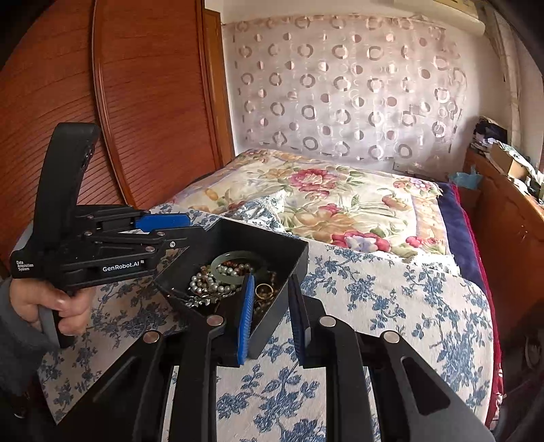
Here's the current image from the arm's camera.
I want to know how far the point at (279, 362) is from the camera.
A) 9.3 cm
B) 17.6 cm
B)

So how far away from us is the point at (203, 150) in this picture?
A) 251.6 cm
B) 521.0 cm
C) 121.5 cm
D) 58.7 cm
C)

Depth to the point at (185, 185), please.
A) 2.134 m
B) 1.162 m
B)

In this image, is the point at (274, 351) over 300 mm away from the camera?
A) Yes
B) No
B)

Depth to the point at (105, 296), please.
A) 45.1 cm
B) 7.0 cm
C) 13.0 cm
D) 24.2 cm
D)

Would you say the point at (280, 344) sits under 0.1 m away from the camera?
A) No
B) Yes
A)

